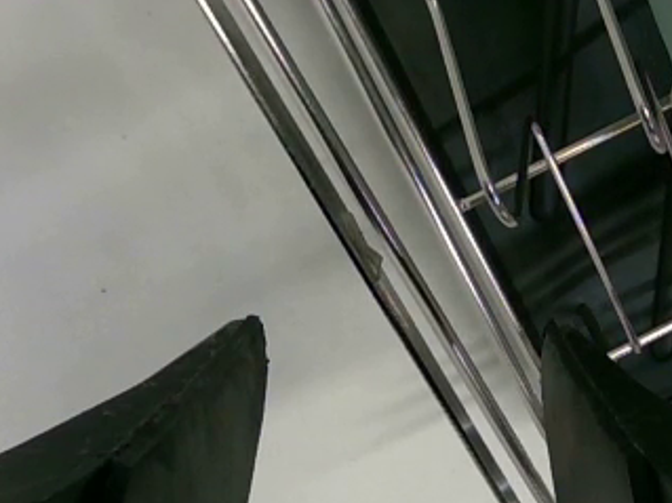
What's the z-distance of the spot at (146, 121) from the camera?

Roughly 25.8 cm.

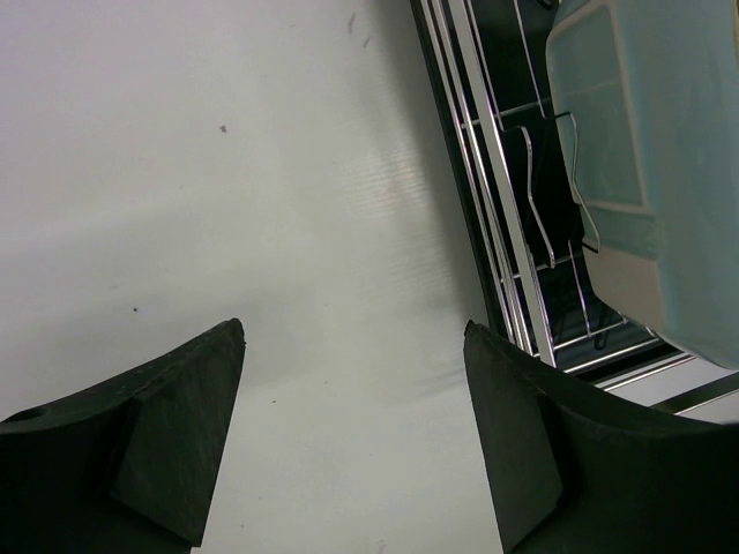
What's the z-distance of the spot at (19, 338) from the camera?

Roughly 32.6 cm.

